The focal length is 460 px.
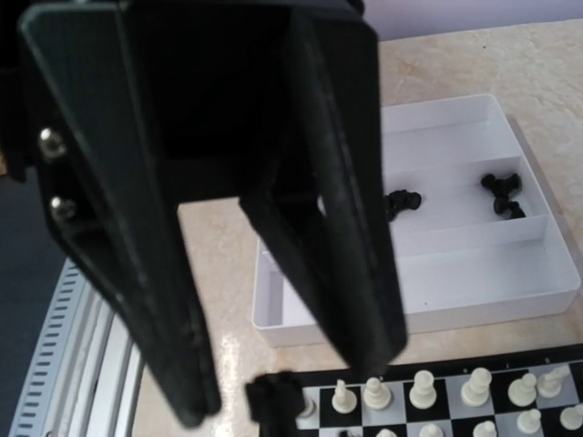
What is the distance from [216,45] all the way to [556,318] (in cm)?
36.7

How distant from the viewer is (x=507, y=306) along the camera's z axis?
0.338m

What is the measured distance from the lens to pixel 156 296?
0.230ft

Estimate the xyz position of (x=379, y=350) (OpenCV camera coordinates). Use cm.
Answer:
(1.7, 2.4, 8.4)

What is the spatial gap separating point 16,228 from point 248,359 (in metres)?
0.400

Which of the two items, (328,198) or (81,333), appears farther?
(81,333)

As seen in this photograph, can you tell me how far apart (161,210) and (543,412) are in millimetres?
325

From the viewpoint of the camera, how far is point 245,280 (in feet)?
1.460

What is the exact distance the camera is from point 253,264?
456 mm

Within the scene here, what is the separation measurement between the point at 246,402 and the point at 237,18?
0.334 m

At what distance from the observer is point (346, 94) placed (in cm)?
8.7

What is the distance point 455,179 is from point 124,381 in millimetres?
375

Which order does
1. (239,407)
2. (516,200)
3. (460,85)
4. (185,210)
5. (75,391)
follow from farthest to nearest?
(460,85)
(185,210)
(516,200)
(75,391)
(239,407)

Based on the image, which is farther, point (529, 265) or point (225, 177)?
point (529, 265)

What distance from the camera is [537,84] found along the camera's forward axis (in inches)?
21.45

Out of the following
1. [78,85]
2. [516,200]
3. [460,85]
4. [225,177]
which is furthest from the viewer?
[460,85]

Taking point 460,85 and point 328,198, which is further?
point 460,85

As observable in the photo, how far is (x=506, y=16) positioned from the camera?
68.8 cm

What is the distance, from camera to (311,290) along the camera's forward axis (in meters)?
0.101

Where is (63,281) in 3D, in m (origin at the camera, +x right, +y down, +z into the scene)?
(-0.254, 0.071, 0.494)

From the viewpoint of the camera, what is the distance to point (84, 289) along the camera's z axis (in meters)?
0.480

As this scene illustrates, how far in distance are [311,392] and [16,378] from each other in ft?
1.005

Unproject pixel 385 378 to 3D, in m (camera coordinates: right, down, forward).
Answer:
(0.074, 0.120, 0.336)
